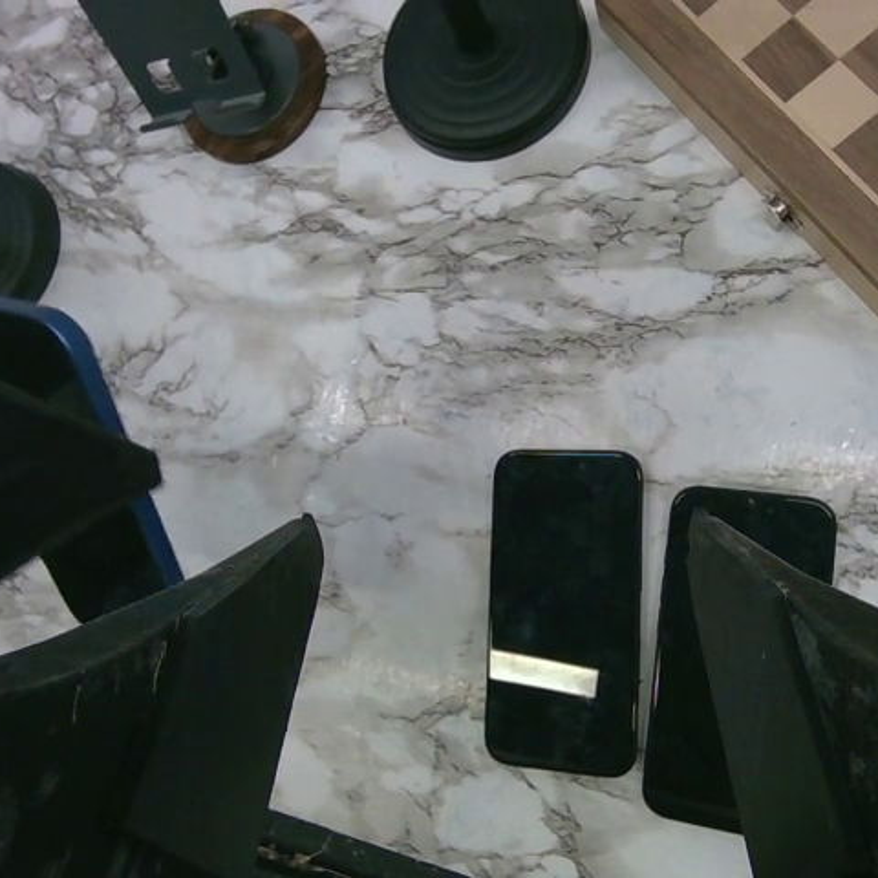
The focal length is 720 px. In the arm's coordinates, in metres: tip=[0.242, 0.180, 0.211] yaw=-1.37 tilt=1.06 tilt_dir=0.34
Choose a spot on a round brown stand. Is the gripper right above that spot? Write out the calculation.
Round brown stand: at (284, 46)
Going straight down, the gripper lands at: (616, 554)
Error right in the image ≈ -0.178 m
Error up in the image ≈ 0.288 m
Image right, in the arm's axes = (cos(yaw), sin(yaw)) = (cos(-1.37), sin(-1.37)) = (0.199, -0.980)
Image up, in the arm's axes = (-sin(yaw), cos(yaw)) = (0.980, 0.199)
Move = error right * image right + error up * image up = -0.178 * (0.199, -0.980) + 0.288 * (0.980, 0.199) = (0.247, 0.232) m
Goal = tip + move = (0.242, 0.180) + (0.247, 0.232) = (0.489, 0.412) m
Length of the move = sqrt(0.247^2 + 0.232^2) = 0.339 m
Lined up (within 0.02 m)? 0.339 >= 0.02, so no
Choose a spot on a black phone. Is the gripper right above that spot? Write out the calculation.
Black phone: at (686, 787)
Going straight down, the gripper lands at: (616, 554)
Error right in the image ≈ 0.028 m
Error up in the image ≈ -0.101 m
Image right, in the arm's axes = (cos(yaw), sin(yaw)) = (cos(-1.37), sin(-1.37)) = (0.199, -0.980)
Image up, in the arm's axes = (-sin(yaw), cos(yaw)) = (0.980, 0.199)
Move = error right * image right + error up * image up = 0.028 * (0.199, -0.980) + (-0.101) * (0.980, 0.199) = (-0.093, -0.048) m
Goal = tip + move = (0.242, 0.180) + (-0.093, -0.048) = (0.149, 0.132) m
Length of the move = sqrt((-0.093)^2 + (-0.048)^2) = 0.105 m
Lined up (within 0.02 m)? 0.105 >= 0.02, so no
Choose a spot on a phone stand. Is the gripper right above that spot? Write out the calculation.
Phone stand: at (483, 74)
Going straight down, the gripper lands at: (616, 554)
Error right in the image ≈ -0.058 m
Error up in the image ≈ 0.245 m
Image right, in the arm's axes = (cos(yaw), sin(yaw)) = (cos(-1.37), sin(-1.37)) = (0.199, -0.980)
Image up, in the arm's axes = (-sin(yaw), cos(yaw)) = (0.980, 0.199)
Move = error right * image right + error up * image up = -0.058 * (0.199, -0.980) + 0.245 * (0.980, 0.199) = (0.229, 0.106) m
Goal = tip + move = (0.242, 0.180) + (0.229, 0.106) = (0.471, 0.286) m
Length of the move = sqrt(0.229^2 + 0.106^2) = 0.252 m
Lined up (within 0.02 m)? 0.252 >= 0.02, so no
